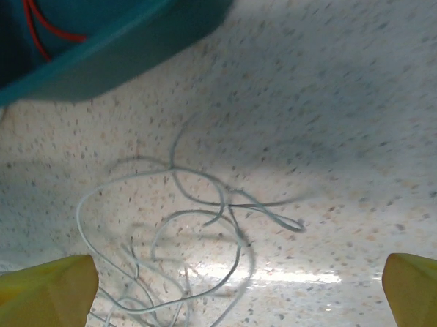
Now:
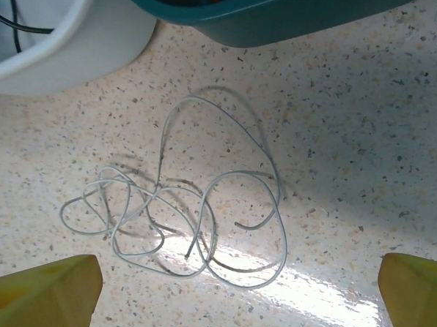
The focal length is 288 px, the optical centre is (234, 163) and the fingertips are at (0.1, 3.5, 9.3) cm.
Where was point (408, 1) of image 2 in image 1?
[206, 34]
